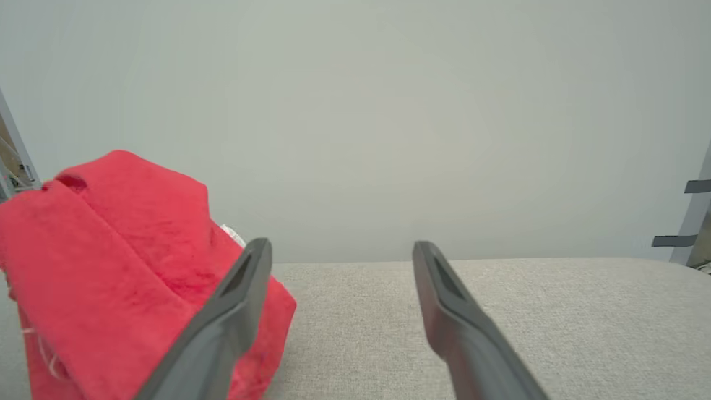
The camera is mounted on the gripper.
Q1. Give me the range from the camera to the spot at pixel [498, 264].
[1] 0.424 metres
[2] 0.246 metres
[3] 0.142 metres
A1. 1

Q2. What distance is there between the spot at pixel [668, 390] and the spot at pixel [227, 358]?
[1] 0.312 metres
[2] 0.161 metres
A2. 1

Q3. Identify the one closer to the camera: the spot at pixel [227, 358] or the spot at pixel [605, 283].
[1] the spot at pixel [605, 283]
[2] the spot at pixel [227, 358]
A3. 2

Q4. Estimate the distance that separates the spot at pixel [55, 304] and the spot at pixel [498, 264].
[1] 0.412 metres
[2] 0.653 metres
[3] 0.260 metres
[4] 1.036 metres
A4. 1

Q5. Check which of the spot at pixel [267, 158] and the spot at pixel [55, 304] is farther from the camera.
[1] the spot at pixel [267, 158]
[2] the spot at pixel [55, 304]
A5. 1

Q6. Estimate, in the real 3D scene, the distance from the spot at pixel [181, 50] to the spot at pixel [267, 158].
[1] 0.324 metres
[2] 0.211 metres
A6. 2

Q7. What's the camera depth reading for the spot at pixel [668, 390]?
[1] 0.134 metres
[2] 0.244 metres
[3] 0.443 metres
A7. 2

